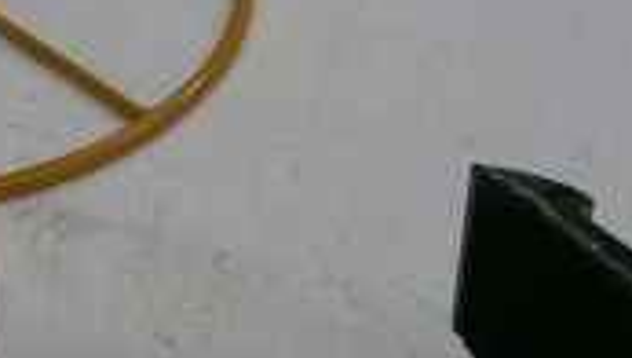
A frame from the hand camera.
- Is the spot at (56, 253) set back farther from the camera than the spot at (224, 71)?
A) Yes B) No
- B
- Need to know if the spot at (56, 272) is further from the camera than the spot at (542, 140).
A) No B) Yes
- A
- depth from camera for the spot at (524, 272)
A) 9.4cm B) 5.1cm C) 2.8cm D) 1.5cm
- A
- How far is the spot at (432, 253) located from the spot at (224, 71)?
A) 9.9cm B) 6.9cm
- B
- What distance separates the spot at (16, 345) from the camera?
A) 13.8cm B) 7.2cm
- A
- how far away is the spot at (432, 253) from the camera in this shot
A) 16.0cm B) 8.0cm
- A
